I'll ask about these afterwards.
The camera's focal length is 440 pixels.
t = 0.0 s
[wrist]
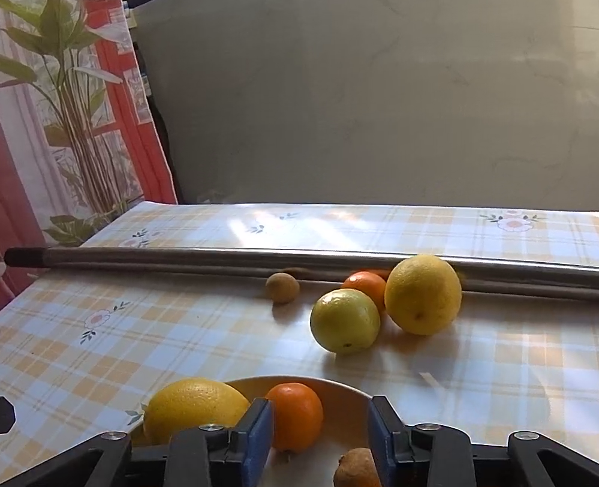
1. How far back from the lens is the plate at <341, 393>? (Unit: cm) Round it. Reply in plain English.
From the lens, the plate at <341, 393> is about 25 cm away.
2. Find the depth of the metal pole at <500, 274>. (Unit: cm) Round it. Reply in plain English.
The metal pole at <500, 274> has a depth from the camera of 33 cm.
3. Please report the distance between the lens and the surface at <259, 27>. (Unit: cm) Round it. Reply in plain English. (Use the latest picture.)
In camera coordinates, the surface at <259, 27> has a depth of 145 cm.
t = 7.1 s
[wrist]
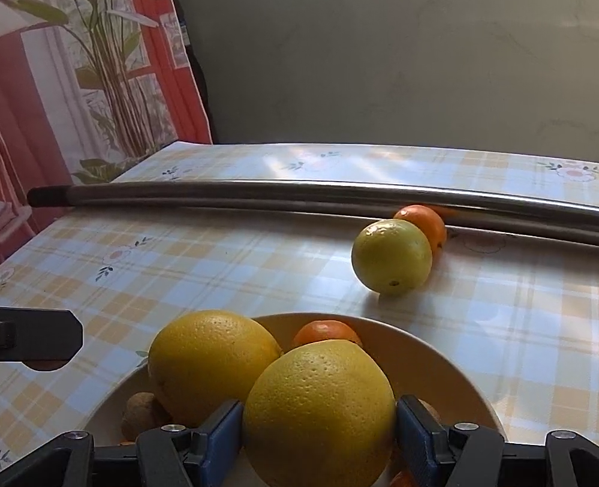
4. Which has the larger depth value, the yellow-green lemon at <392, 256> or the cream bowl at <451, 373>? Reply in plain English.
Comparing how far the yellow-green lemon at <392, 256> and the cream bowl at <451, 373> are from the camera, the farther is the yellow-green lemon.
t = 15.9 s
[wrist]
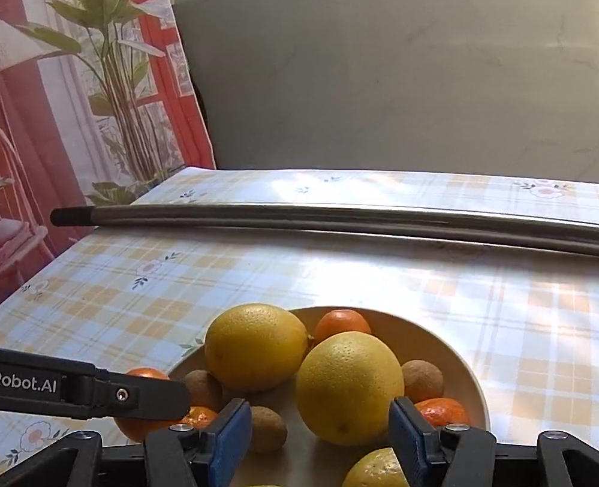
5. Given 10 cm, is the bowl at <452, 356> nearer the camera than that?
No
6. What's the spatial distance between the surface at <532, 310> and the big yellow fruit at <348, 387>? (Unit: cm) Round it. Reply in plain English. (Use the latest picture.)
The estimated distance from the big yellow fruit at <348, 387> to the surface at <532, 310> is 17 cm.
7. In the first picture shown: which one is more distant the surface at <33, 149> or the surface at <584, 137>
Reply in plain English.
Seen from the camera, of the surface at <33, 149> and the surface at <584, 137> the further one is the surface at <584, 137>.
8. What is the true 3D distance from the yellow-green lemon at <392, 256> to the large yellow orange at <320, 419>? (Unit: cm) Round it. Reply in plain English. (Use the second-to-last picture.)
The real-world distance between the yellow-green lemon at <392, 256> and the large yellow orange at <320, 419> is approximately 15 cm.
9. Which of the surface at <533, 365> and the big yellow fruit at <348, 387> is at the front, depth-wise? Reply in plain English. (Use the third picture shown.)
Of the big yellow fruit at <348, 387> and the surface at <533, 365>, the one nearer the lens is the big yellow fruit at <348, 387>.
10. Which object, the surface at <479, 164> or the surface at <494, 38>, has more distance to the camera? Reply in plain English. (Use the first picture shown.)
Between the surface at <479, 164> and the surface at <494, 38>, the one lying at greater depth is the surface at <479, 164>.
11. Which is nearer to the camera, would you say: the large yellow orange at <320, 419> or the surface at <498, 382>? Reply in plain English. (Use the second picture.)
Depth-wise, of the large yellow orange at <320, 419> and the surface at <498, 382>, the nearer is the large yellow orange at <320, 419>.
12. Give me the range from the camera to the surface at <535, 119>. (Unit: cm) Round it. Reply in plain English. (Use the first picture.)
The surface at <535, 119> lies at roughly 123 cm from the camera.
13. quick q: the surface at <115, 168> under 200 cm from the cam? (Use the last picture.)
Yes
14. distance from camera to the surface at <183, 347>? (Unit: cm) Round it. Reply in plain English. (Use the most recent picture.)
Looking through the camera, the surface at <183, 347> is about 34 cm away.
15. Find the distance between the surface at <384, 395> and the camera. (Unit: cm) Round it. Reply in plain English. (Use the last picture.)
The distance from the camera to the surface at <384, 395> is 20 cm.
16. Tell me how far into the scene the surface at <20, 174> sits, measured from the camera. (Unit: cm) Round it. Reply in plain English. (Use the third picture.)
The surface at <20, 174> sits 81 cm from the camera.
